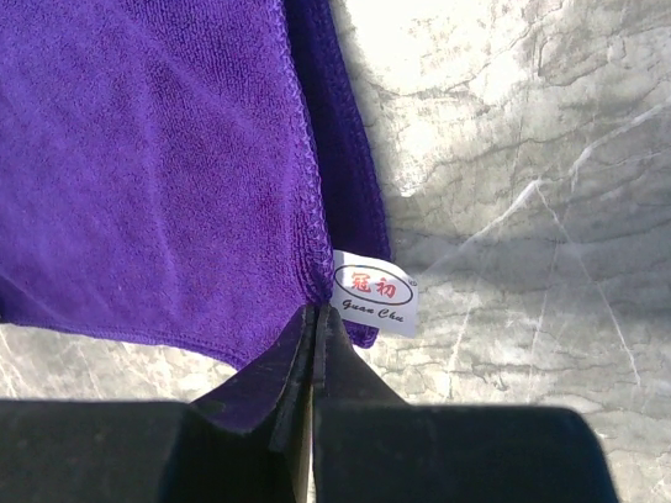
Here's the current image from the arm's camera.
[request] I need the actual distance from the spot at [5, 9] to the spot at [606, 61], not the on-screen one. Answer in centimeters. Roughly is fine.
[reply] about 21 cm
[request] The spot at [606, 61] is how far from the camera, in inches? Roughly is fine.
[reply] about 4 in
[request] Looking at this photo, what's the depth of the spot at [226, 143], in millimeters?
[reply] about 167 mm
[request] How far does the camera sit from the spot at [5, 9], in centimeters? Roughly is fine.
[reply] about 19 cm
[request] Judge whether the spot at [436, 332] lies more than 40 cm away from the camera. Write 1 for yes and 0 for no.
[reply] 0
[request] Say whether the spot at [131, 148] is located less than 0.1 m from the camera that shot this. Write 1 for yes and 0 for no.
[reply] 0
